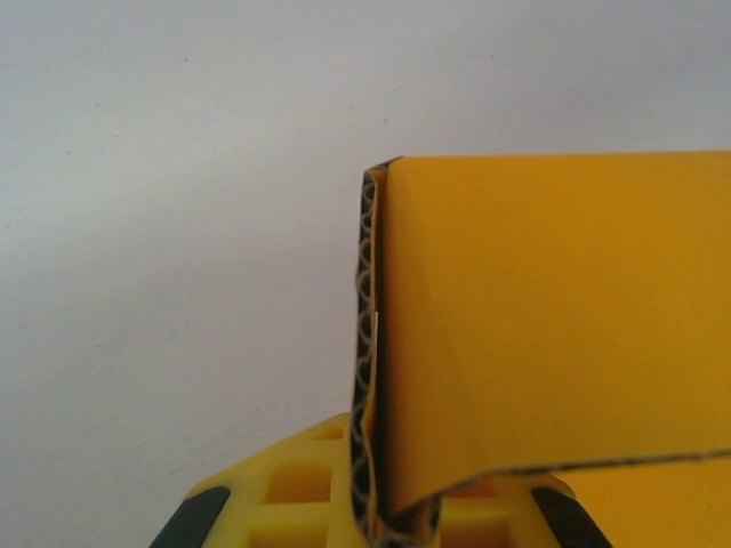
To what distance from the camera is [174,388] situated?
13.6cm

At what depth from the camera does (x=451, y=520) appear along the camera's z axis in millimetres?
61

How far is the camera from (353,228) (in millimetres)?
182

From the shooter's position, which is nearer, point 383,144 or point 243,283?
point 243,283

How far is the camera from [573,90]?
0.879ft

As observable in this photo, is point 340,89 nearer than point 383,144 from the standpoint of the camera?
No

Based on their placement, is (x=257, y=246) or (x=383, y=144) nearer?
(x=257, y=246)

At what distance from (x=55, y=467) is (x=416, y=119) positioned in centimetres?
20.5

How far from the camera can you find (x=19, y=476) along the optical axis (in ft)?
0.386

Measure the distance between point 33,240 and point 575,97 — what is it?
0.924 feet

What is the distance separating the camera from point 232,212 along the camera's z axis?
0.587 feet

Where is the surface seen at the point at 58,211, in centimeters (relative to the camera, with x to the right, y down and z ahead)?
(-11.5, -2.4, 16.9)

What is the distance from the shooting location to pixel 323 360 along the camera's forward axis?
0.148 meters

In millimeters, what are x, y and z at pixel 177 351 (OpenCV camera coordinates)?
(-59, 25, 143)

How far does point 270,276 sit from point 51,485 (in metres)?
0.087

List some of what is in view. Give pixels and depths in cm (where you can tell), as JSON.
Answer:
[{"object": "paper box", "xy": [548, 320]}, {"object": "white table", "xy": [171, 230], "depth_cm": 17.1}]

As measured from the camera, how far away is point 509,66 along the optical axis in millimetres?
275

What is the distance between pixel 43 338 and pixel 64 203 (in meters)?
0.059
